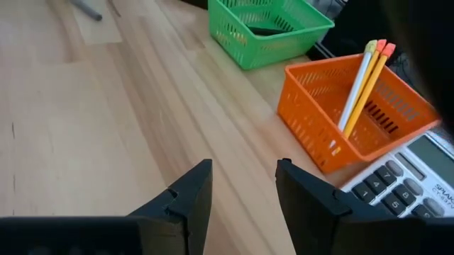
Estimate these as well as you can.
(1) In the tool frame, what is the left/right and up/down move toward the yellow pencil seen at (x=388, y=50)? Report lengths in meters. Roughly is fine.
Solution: Right by 0.19 meters, then up by 0.05 meters
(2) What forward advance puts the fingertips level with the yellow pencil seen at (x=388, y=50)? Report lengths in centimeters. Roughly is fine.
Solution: ~20 centimeters
